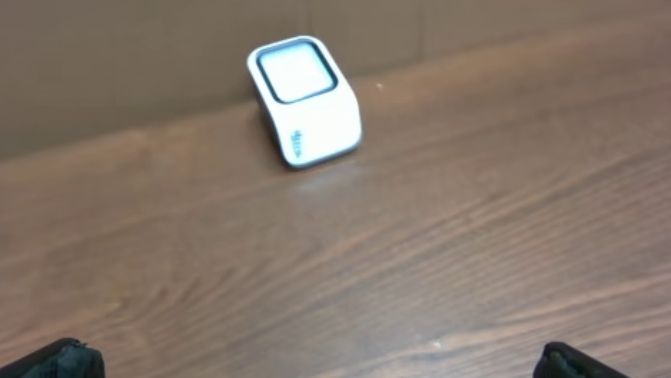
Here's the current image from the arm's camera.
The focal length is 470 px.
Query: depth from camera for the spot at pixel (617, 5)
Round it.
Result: The camera is 69 cm from the spot at pixel (617, 5).
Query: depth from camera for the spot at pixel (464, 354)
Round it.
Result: The camera is 35 cm from the spot at pixel (464, 354).
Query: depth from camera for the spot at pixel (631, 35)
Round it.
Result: The camera is 66 cm from the spot at pixel (631, 35).
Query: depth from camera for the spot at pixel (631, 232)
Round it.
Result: The camera is 43 cm from the spot at pixel (631, 232).
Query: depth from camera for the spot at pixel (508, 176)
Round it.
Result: The camera is 48 cm from the spot at pixel (508, 176).
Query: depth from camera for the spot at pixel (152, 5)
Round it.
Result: The camera is 50 cm from the spot at pixel (152, 5).
